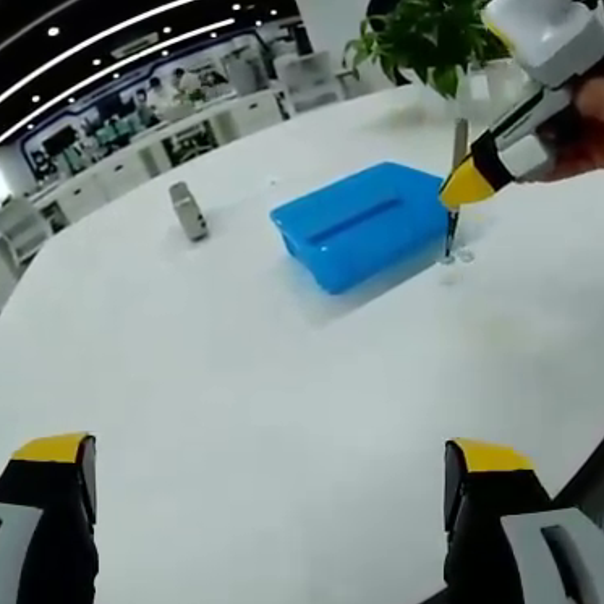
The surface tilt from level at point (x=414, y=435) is 0 degrees.
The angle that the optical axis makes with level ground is 40 degrees.
